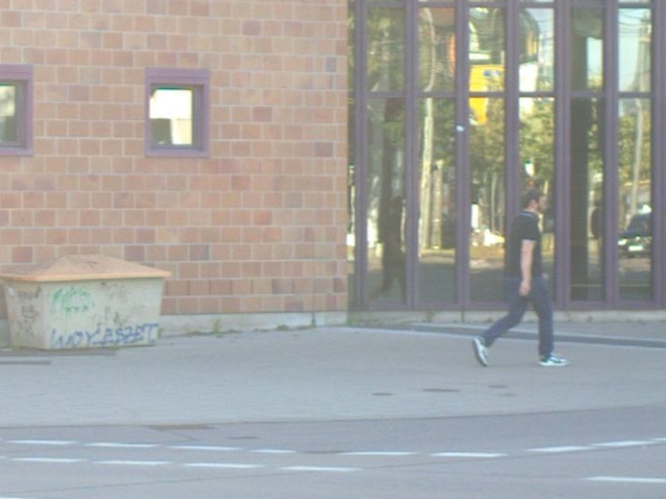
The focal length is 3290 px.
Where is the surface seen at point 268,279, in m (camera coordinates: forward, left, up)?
(38.31, 0.75, -0.35)

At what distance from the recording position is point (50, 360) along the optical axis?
32901 millimetres

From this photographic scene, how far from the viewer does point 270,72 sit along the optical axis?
1508 inches

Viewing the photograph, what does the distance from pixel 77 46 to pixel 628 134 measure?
7.38m

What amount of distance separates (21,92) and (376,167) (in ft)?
15.4

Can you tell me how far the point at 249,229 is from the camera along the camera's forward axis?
38.2 m

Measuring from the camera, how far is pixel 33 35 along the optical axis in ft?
119

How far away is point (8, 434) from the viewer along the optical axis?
23.8 m

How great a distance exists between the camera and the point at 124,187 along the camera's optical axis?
3710 cm

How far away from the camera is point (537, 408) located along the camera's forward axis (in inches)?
1078

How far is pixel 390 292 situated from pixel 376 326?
6.32 ft

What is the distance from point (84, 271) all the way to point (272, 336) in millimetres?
2472

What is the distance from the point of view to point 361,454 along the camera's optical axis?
2153cm

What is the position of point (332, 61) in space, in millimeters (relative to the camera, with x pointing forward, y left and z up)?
(38829, 10, 2192)

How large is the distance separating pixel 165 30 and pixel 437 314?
5.11 metres

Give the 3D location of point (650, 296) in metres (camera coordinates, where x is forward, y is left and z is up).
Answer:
(40.31, -3.83, -0.56)

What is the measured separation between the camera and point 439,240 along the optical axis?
40.0m
